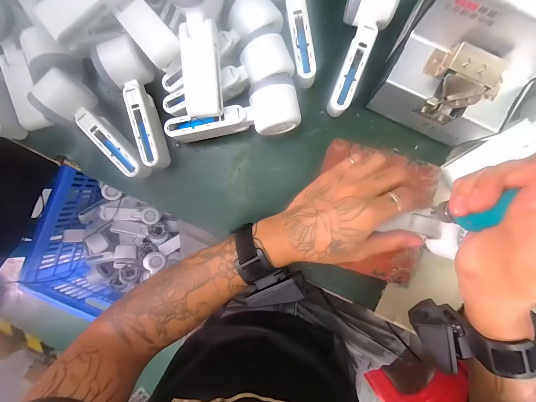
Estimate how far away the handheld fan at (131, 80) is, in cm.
32.8
